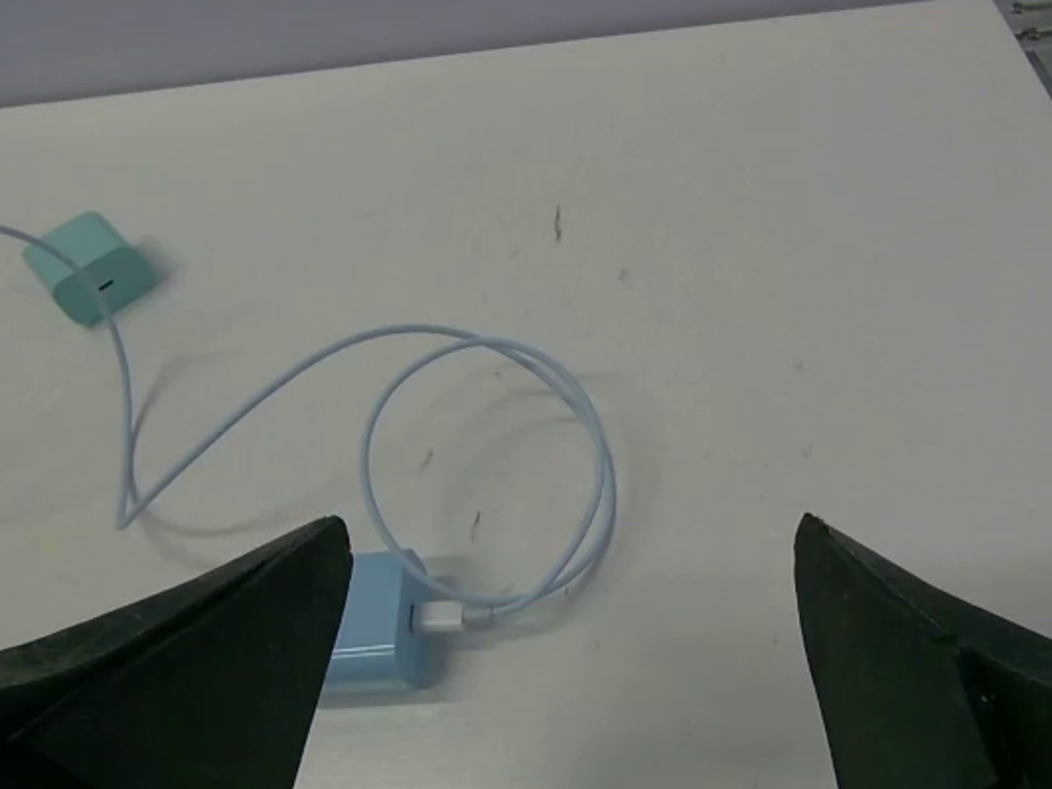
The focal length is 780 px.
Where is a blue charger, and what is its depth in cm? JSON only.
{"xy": [385, 622], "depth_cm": 22.9}
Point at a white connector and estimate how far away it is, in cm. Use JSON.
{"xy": [441, 616], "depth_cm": 24.2}
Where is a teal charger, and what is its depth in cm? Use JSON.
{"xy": [89, 267], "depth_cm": 35.0}
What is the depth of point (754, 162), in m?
0.37
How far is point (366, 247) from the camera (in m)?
0.37
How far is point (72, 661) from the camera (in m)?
0.08
